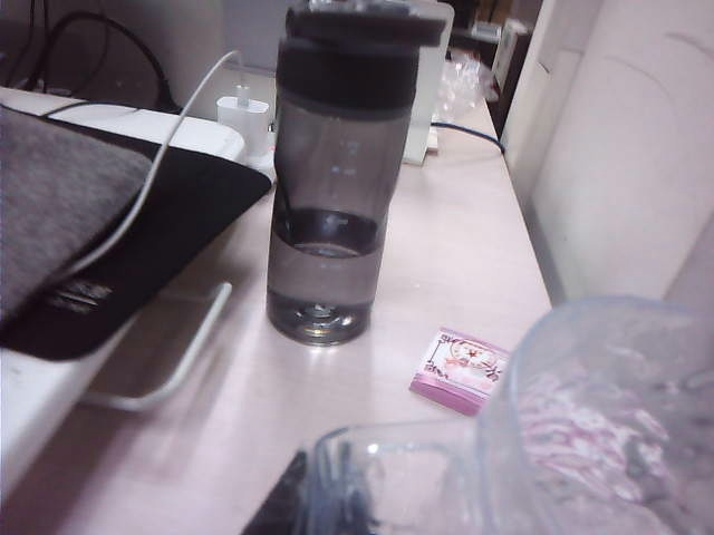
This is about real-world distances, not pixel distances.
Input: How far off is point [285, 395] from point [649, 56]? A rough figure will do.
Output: ~14 inches
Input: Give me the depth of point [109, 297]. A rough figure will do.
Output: ~9 inches
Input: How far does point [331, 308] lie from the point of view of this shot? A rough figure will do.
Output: ~12 inches
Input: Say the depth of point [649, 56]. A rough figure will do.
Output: ~14 inches
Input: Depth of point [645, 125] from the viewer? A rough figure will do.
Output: ~14 inches
